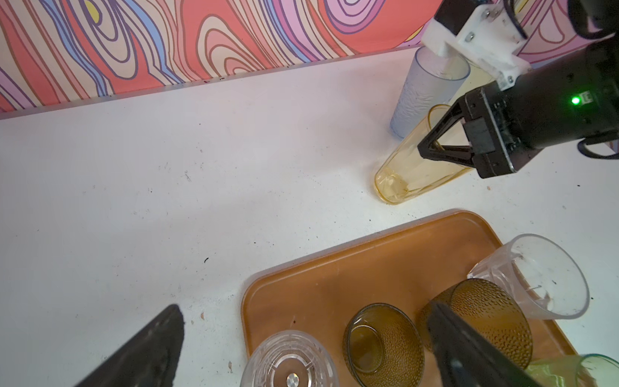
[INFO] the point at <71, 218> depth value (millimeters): 364
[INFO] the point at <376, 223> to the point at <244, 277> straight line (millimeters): 207
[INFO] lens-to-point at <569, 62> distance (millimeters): 168
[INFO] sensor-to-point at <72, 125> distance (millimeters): 438
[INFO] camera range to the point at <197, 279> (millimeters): 341
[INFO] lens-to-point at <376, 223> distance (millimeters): 398
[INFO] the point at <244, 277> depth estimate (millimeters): 346
